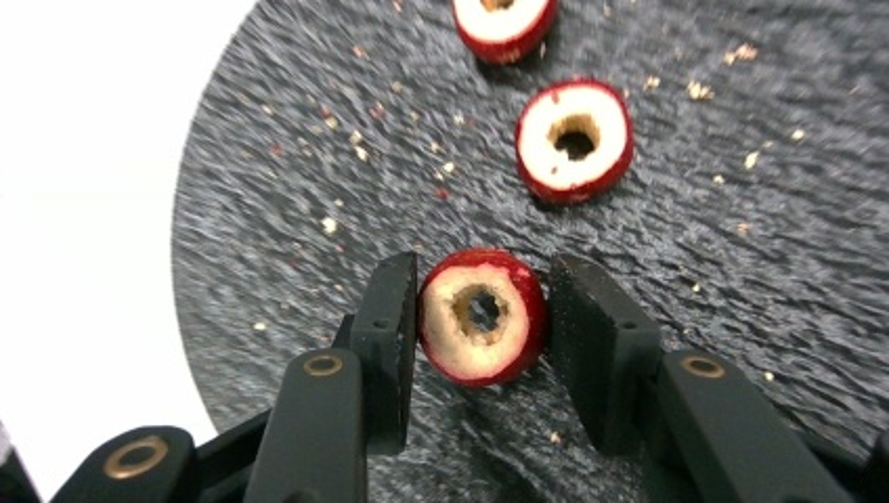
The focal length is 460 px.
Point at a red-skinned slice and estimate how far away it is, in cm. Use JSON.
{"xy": [476, 353], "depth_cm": 9.3}
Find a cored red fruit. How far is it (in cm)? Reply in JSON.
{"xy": [502, 26], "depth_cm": 12.0}
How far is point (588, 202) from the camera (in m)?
0.126
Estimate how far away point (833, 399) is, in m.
0.097
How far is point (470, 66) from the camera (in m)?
0.139
